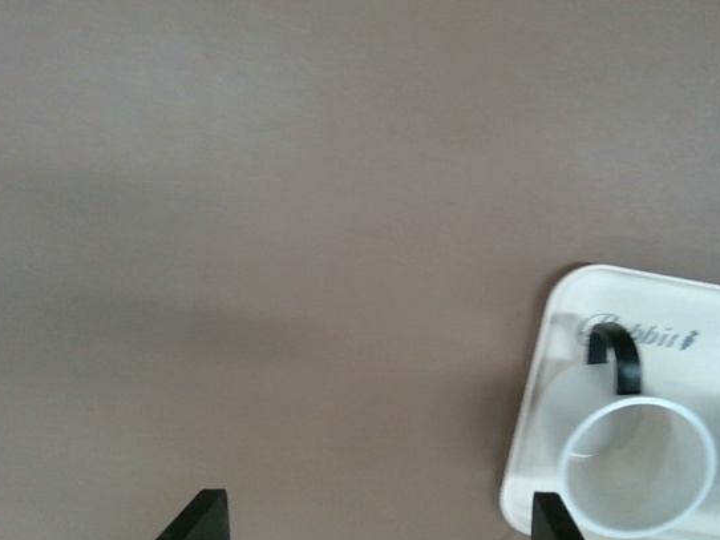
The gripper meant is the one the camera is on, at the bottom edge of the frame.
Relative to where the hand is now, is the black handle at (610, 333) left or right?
Right.
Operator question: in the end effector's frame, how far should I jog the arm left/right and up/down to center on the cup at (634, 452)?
Right by 17.5 centimeters and down by 5.1 centimeters.
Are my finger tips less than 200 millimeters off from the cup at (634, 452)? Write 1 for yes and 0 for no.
0
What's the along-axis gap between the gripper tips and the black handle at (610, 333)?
15.9 centimeters.
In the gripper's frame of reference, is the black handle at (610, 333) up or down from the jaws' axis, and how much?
Up by 4.3 centimeters.
